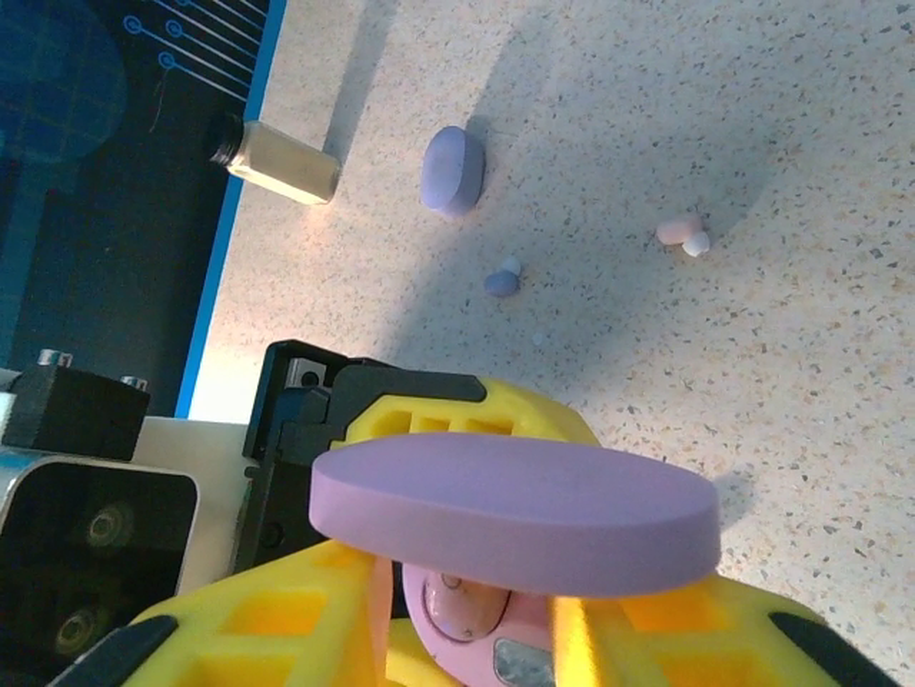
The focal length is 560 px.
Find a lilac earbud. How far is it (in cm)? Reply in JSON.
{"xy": [465, 608], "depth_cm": 9.7}
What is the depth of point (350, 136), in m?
0.506
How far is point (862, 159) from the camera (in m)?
0.235
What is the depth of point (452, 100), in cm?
42.0
